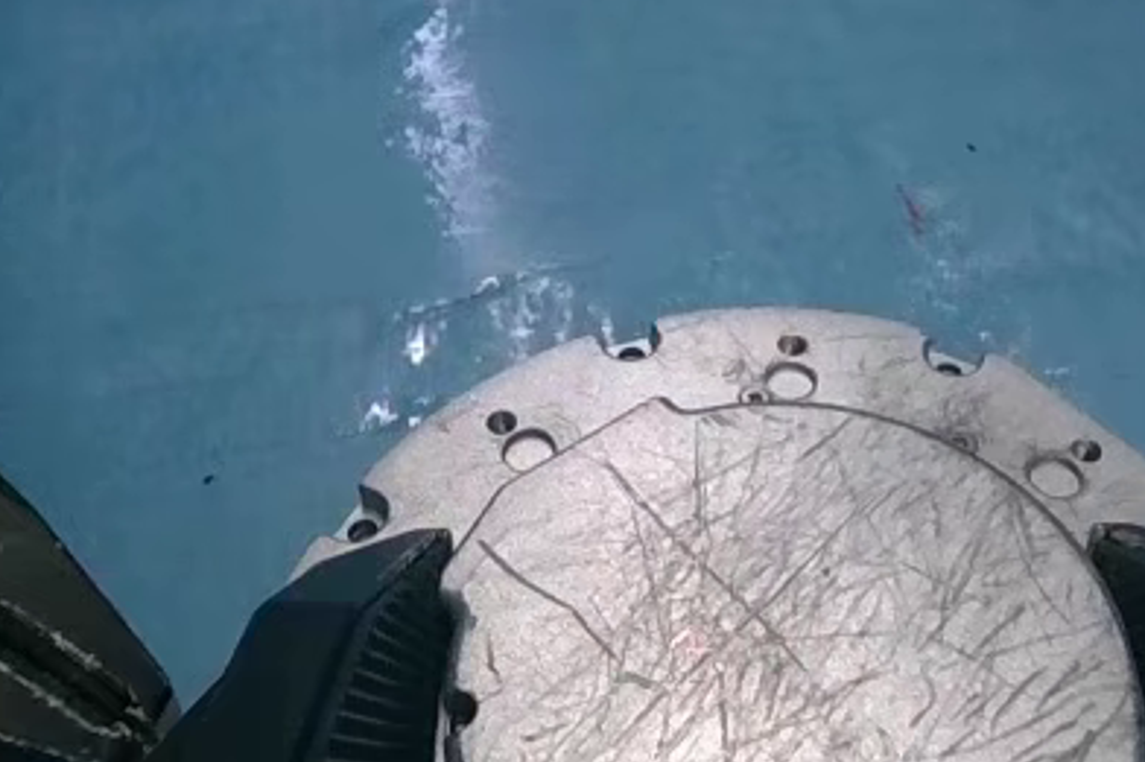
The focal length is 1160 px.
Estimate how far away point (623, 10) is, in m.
0.226
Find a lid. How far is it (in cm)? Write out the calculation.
Location: (790, 713)
Opposite edges: (457, 737), (1140, 737)
Apparent size = 1140 - 457 = 683 px
True size ≈ 5.1 cm
Distance = focal length · true size / apparent size = 1160 · 5.1 / 683 = 8.7 cm
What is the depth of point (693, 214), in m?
0.193
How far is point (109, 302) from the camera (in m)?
0.180
